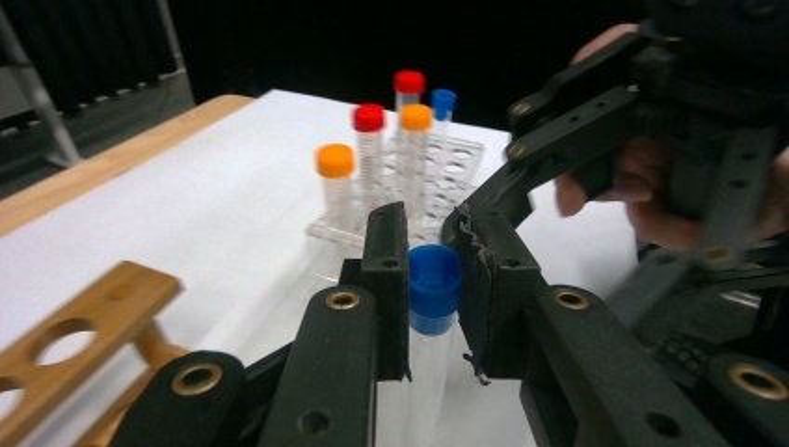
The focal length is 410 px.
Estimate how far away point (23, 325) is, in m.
0.269
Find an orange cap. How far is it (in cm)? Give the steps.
Location: (335, 153)
Edges: (317, 161), (352, 161)
Span in the image = 352 - 317 = 35 px
Actual span: about 1.9 cm
Distance = focal length * actual span / span in the image = 410 * 1.9 / 35 = 22.3 cm
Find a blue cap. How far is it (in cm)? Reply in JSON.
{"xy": [434, 259], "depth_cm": 9.5}
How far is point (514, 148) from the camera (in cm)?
15.4
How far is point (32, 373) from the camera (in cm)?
15.1
